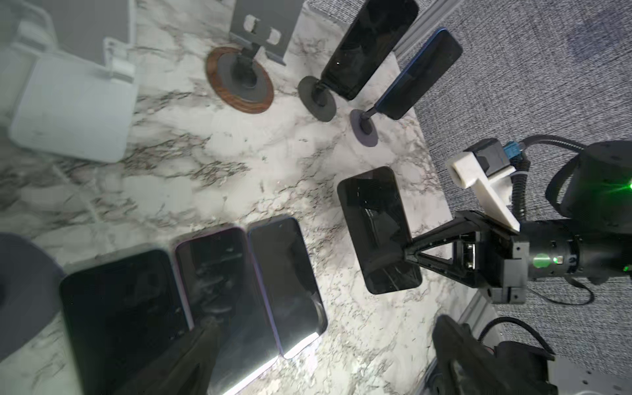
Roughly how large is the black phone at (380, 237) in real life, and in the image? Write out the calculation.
True span ~ 13.9 cm
Edges: (363, 173), (395, 290)
Span in pixels = sqrt((395 - 363)**2 + (290 - 173)**2) = 121 px
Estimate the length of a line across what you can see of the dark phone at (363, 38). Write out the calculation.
True span ~ 6.9 cm
Edges: (349, 28), (386, 55)
Span in pixels = sqrt((386 - 349)**2 + (55 - 28)**2) = 46 px
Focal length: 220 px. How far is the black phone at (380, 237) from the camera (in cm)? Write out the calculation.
Distance = focal length * true span / span in pixels = 220 * 13.9 / 121 = 25.3 cm
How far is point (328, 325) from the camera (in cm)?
29.9
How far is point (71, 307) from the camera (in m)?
0.164
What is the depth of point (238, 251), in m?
0.244
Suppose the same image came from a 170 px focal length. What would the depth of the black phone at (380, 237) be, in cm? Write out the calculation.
Distance = focal length * true span / span in pixels = 170 * 13.9 / 121 = 19.5 cm
